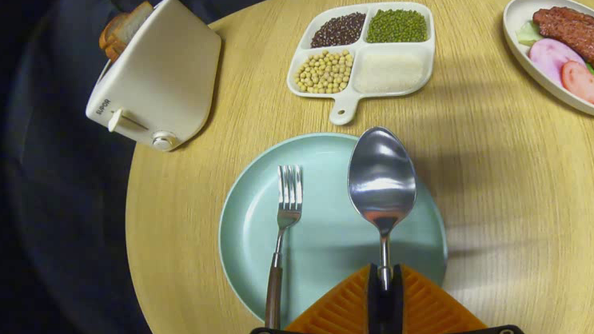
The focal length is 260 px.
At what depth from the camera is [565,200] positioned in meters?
0.127

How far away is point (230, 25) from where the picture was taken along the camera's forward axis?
18.21 inches

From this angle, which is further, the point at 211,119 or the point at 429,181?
the point at 211,119

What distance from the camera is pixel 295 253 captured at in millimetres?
235

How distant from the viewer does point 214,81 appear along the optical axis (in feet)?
1.310

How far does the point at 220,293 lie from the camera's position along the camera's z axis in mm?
282

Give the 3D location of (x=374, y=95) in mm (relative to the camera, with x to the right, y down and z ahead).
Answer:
(69, -77, 227)

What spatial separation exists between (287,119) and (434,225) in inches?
7.89

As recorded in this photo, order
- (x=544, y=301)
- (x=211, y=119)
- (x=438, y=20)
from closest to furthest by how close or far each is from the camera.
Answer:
(x=544, y=301) < (x=438, y=20) < (x=211, y=119)

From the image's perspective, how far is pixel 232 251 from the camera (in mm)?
251

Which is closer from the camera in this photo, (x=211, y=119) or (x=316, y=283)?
(x=316, y=283)

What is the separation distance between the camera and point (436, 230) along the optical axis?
6.29 inches

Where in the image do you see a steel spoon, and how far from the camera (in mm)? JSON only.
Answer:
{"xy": [380, 182], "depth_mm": 152}

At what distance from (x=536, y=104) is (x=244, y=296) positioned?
0.353 m

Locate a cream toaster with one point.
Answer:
(157,75)

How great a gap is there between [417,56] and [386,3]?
0.122 meters

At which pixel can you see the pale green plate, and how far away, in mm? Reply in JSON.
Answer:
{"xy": [244, 232], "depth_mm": 260}

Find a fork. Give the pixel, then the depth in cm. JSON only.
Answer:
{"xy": [282, 227], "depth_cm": 23.5}

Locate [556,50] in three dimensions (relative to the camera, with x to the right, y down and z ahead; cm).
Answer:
(24.1, -13.9, 13.5)

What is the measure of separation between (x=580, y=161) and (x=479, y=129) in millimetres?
106

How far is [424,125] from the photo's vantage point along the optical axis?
8.32 inches
